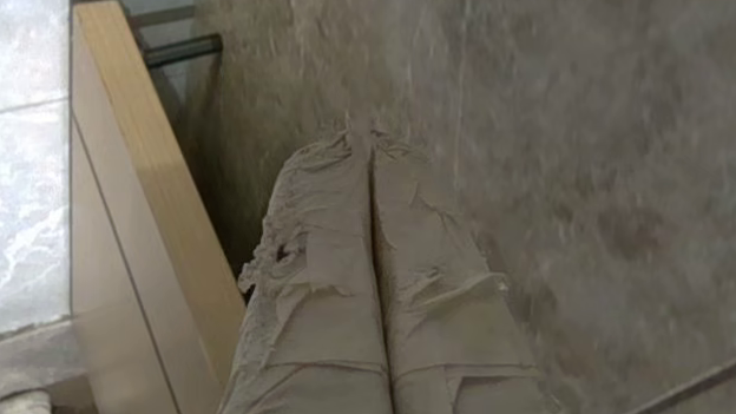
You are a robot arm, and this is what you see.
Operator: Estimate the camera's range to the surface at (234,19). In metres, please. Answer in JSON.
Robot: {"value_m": 0.677}
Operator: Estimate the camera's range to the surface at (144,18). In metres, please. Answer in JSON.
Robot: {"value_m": 0.765}
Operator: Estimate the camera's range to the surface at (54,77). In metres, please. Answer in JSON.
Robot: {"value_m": 0.785}
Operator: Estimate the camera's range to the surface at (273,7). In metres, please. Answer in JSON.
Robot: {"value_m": 0.603}
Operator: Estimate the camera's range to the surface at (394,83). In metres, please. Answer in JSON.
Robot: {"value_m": 0.481}
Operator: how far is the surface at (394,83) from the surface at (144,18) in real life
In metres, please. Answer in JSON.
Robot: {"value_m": 0.393}
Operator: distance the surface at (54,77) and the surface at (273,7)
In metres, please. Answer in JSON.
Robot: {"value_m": 0.315}
